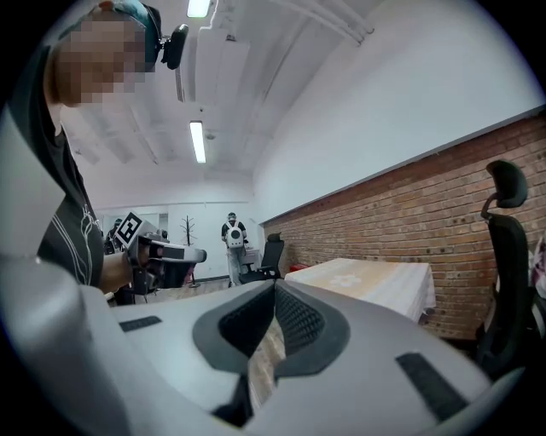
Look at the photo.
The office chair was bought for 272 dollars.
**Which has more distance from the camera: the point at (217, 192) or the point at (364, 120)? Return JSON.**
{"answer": "point at (217, 192)"}

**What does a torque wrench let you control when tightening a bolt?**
How much torque is applied

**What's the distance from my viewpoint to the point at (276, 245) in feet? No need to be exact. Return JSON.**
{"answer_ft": 8}

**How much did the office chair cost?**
272 dollars

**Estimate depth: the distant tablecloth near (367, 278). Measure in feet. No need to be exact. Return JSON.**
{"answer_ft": 2}

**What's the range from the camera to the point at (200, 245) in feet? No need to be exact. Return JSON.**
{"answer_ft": 11}

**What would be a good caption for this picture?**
Gripper's view of a brick-walled room

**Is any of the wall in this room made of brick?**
Yes, the right-hand wall

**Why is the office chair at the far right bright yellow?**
It isn't yellow; it's black

